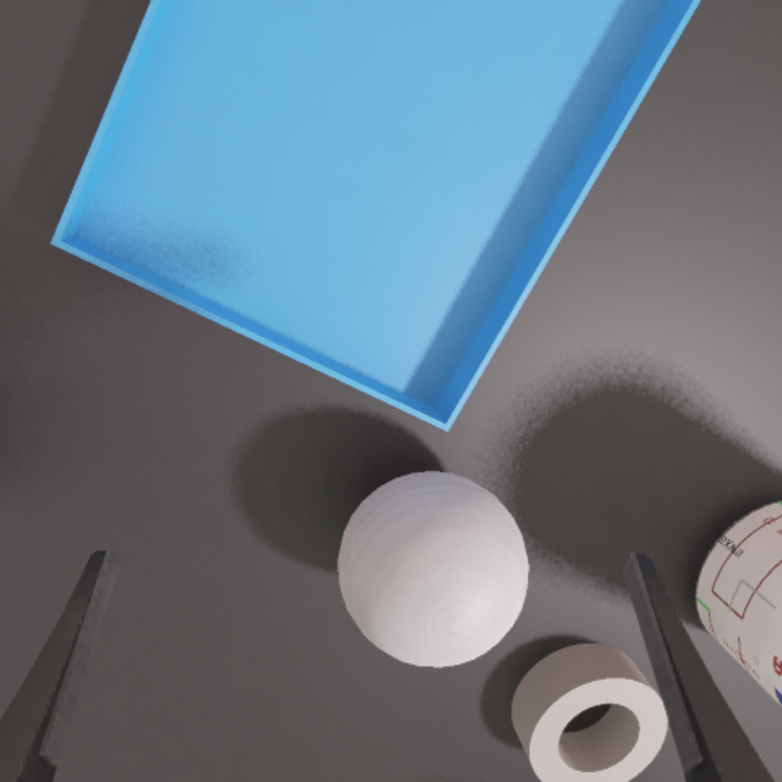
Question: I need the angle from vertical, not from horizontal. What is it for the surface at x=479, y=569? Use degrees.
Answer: 56 deg.

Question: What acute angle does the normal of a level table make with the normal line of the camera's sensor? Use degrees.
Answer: 21 deg.

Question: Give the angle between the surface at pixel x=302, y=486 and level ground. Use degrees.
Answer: 0 deg.

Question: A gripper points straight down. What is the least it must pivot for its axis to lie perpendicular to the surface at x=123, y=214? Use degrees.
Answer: 0 deg.

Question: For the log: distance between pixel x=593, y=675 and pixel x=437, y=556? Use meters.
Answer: 0.108m.

